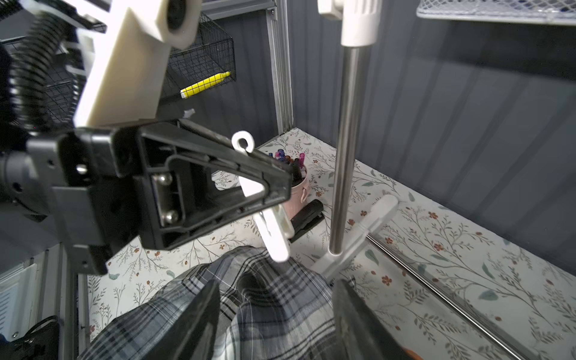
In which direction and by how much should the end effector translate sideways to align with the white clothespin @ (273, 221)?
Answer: Taken left-right from the claw, the white clothespin @ (273, 221) is located 5 mm to the left.
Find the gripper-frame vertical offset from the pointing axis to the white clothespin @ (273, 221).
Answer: The TCP, moving up or down in the tool frame to center on the white clothespin @ (273, 221), needs to go 9 mm up.
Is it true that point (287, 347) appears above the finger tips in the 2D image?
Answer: No.
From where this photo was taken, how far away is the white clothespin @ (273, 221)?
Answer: As far as I can tell, the white clothespin @ (273, 221) is 125 mm from the camera.
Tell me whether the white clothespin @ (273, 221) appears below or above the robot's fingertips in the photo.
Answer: The white clothespin @ (273, 221) appears above the robot's fingertips in the photo.
